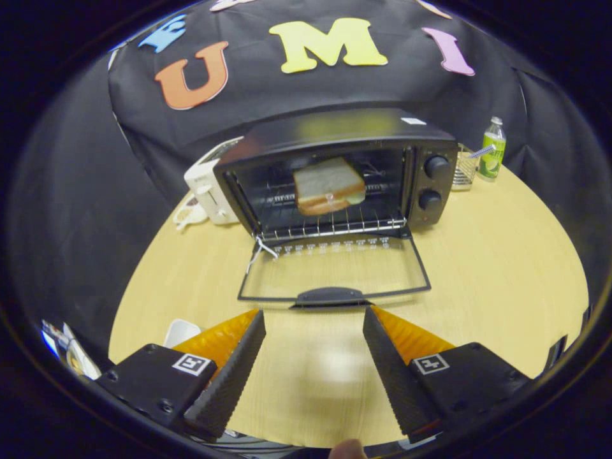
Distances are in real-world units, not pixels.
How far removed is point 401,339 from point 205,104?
0.774m

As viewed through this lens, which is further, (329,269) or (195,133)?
(195,133)

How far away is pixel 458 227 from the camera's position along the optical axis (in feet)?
1.012

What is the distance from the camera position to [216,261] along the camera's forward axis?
1.223 ft

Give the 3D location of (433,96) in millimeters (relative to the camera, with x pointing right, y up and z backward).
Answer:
(418, 517, -432)

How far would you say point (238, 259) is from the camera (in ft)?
1.202

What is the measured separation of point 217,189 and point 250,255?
15.5 centimetres

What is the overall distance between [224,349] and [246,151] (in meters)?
0.261

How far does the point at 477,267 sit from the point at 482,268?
0.012 m

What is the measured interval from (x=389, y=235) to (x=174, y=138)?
76.6 cm

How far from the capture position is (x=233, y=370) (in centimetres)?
7.2

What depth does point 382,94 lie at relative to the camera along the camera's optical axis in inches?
18.16

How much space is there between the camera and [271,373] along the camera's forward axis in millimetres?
195

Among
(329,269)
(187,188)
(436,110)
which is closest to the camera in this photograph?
(329,269)

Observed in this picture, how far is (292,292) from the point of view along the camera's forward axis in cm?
29.3

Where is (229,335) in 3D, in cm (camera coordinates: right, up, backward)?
(-4.8, -7.4, -10.3)

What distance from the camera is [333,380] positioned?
0.177 meters

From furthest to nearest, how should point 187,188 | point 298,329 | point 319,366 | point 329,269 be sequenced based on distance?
1. point 187,188
2. point 329,269
3. point 298,329
4. point 319,366

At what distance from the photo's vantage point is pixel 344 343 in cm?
21.9

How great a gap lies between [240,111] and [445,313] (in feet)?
2.461

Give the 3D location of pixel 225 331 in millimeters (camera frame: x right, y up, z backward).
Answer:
(-52, -73, -108)

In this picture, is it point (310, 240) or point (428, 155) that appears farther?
point (310, 240)

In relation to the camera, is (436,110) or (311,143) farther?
(436,110)
